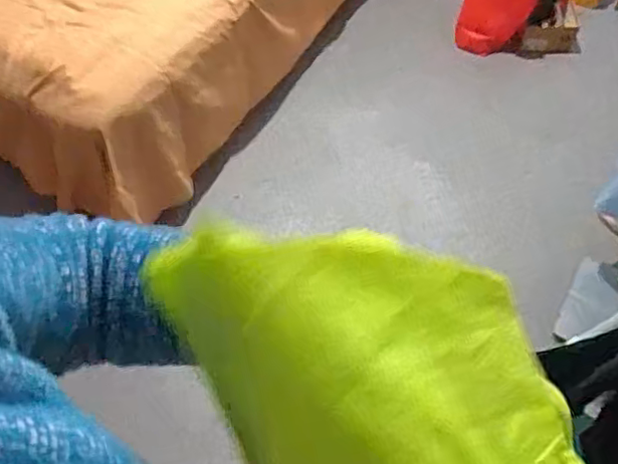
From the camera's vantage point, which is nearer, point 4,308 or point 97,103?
point 4,308

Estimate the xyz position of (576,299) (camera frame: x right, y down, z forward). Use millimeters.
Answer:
(635, 157, 1567)

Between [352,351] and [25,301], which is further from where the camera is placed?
[25,301]

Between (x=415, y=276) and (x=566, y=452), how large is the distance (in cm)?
9.4

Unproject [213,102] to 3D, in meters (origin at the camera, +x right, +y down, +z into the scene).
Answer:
(-0.245, -0.328, 1.479)

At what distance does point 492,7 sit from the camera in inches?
77.41

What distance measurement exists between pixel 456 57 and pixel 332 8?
448 millimetres

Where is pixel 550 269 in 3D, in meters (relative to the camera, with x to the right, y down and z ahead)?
(0.602, 0.088, 1.632)

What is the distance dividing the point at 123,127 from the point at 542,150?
1.22 metres

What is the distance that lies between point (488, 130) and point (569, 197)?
0.28 meters

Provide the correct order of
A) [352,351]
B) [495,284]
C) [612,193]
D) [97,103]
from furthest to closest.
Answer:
[612,193]
[97,103]
[495,284]
[352,351]

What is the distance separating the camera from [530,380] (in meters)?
0.29

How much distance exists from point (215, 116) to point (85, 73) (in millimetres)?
353

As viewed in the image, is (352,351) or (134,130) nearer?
(352,351)

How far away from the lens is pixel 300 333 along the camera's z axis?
25.8 cm

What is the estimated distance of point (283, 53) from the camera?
63.08 inches

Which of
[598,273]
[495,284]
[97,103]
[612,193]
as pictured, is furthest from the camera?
[598,273]

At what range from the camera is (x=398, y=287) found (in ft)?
0.93

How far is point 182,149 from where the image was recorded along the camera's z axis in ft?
4.63

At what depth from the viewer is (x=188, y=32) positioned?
53.65 inches

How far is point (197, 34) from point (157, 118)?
0.839 ft

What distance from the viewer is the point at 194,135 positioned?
4.953 ft

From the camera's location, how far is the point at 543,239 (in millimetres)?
1676
